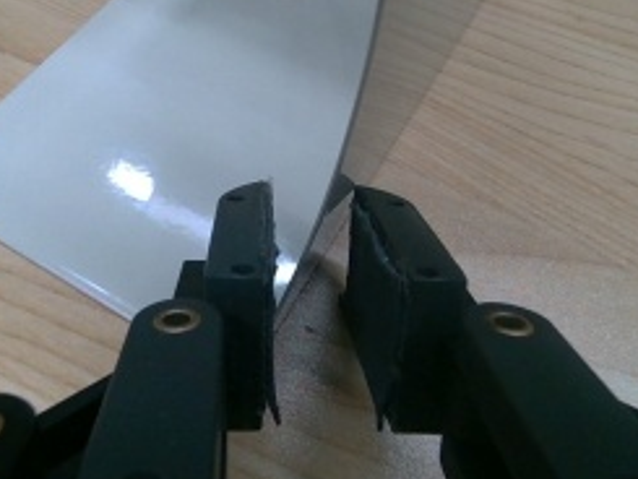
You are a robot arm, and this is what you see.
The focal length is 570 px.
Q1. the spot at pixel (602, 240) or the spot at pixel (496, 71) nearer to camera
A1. spot at pixel (602, 240)

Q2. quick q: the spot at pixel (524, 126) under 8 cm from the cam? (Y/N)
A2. N.

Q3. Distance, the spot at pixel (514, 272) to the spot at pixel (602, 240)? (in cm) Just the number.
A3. 2.2

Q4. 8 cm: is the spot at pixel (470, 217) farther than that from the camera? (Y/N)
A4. Y.

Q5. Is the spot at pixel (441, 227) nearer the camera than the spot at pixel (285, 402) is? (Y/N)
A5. N.

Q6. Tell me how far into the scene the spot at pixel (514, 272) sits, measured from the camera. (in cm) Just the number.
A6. 11.9

